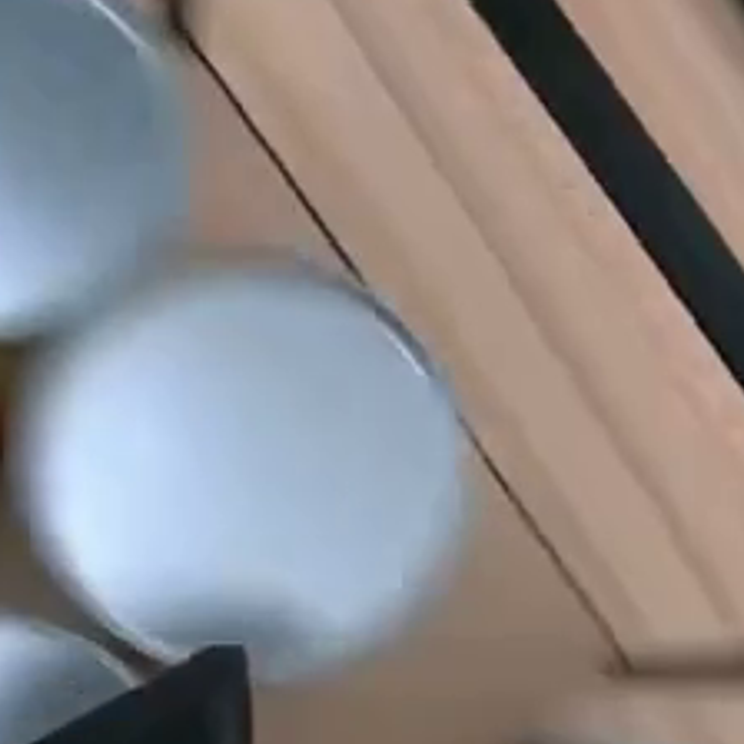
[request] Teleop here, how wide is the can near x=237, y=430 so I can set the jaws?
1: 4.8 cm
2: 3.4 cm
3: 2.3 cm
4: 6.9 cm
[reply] 4
